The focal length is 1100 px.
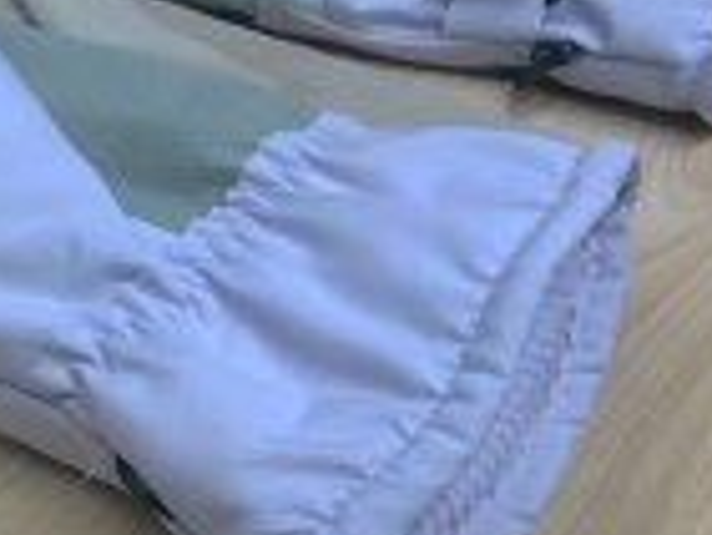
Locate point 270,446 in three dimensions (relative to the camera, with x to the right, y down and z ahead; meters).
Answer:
(-0.012, 0.024, 0.146)

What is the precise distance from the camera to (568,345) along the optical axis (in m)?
0.189

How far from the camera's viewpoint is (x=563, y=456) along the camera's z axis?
186mm

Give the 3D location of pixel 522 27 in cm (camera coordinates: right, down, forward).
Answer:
(4.4, -6.6, 31.2)

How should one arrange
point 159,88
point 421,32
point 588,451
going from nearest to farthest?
1. point 588,451
2. point 159,88
3. point 421,32

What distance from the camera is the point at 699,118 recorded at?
1.031 feet

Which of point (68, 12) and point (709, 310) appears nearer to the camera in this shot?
point (709, 310)

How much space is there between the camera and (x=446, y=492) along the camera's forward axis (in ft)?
0.486

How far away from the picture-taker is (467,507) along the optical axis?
0.166 metres

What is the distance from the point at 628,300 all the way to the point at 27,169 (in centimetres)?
12.7

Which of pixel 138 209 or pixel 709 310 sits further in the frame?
pixel 709 310

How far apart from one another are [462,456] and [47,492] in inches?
2.73

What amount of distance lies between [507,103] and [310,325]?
0.166 meters

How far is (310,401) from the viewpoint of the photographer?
15.6cm

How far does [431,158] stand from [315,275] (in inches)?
1.41

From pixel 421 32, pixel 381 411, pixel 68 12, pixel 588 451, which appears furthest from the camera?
pixel 421 32

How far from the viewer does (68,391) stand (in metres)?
0.158

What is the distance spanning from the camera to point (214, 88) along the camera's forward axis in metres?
0.235

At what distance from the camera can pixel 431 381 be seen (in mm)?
156

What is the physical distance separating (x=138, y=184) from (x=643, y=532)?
0.357 ft

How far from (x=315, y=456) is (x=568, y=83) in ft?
0.665

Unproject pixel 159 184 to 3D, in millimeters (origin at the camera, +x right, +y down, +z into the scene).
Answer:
(-39, -16, 212)

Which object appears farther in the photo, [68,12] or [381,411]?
[68,12]
